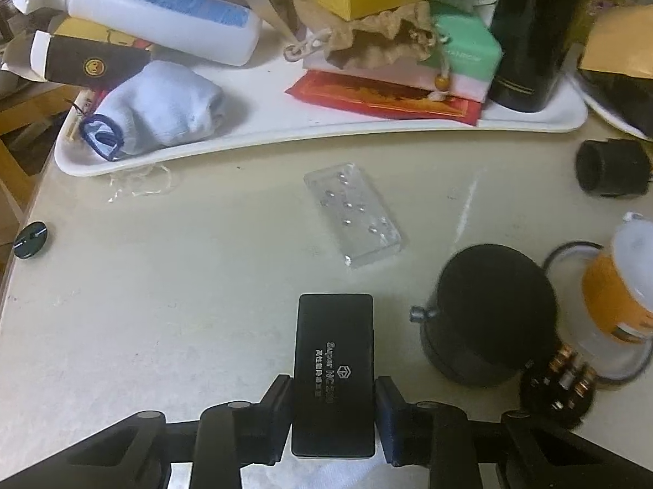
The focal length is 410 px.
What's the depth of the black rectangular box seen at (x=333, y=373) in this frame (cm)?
15.6 cm.
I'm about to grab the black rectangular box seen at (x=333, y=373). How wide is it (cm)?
3.1 cm.
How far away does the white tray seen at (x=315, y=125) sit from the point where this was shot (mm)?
262 mm.
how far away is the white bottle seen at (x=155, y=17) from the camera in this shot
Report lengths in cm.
24.0 cm.
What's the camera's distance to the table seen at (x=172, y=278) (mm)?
216 mm.
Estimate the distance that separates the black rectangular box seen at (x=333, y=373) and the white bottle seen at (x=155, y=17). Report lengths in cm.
29.0 cm.
